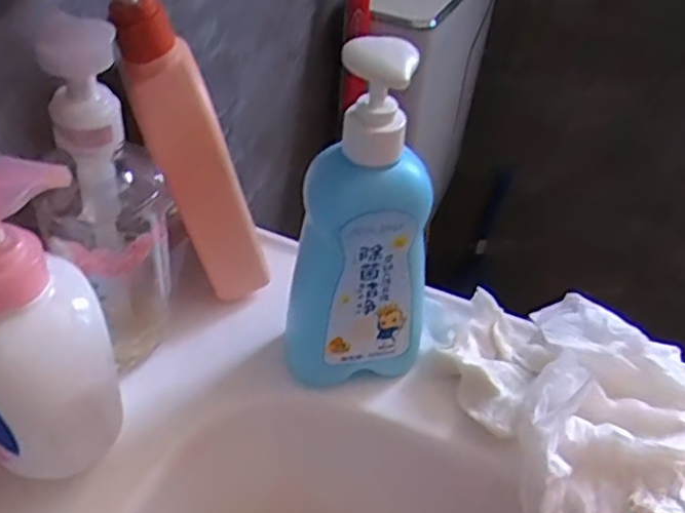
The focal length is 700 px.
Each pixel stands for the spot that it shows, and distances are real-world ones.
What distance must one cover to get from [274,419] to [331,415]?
0.116 ft

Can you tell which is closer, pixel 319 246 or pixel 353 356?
pixel 319 246

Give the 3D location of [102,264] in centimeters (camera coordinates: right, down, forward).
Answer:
(-12.5, 0.4, 36.6)

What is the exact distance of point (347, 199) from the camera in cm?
35.6

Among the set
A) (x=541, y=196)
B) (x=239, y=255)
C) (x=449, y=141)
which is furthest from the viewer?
(x=541, y=196)

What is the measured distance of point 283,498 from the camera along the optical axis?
1.477ft

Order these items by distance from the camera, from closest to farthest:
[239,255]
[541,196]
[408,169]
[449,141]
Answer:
[408,169]
[239,255]
[449,141]
[541,196]

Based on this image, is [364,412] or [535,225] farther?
[535,225]

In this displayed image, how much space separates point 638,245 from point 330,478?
1.110 m

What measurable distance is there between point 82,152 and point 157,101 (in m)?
0.057

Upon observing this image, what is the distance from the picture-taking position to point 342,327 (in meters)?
0.402

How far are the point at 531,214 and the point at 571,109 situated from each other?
286mm

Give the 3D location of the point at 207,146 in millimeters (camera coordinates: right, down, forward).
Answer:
(-76, -62, 397)

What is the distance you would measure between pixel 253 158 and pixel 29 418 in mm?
360

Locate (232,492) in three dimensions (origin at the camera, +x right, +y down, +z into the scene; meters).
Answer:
(-0.071, 0.154, 0.453)

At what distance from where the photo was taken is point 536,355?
44.5 cm

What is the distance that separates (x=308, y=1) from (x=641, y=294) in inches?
38.96

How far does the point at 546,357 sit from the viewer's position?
440 millimetres

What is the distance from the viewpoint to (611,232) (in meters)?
1.331

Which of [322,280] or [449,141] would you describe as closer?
[322,280]

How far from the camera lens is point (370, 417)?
0.426 metres

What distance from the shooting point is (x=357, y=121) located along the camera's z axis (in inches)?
13.40

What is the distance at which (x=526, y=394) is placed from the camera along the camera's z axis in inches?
16.03
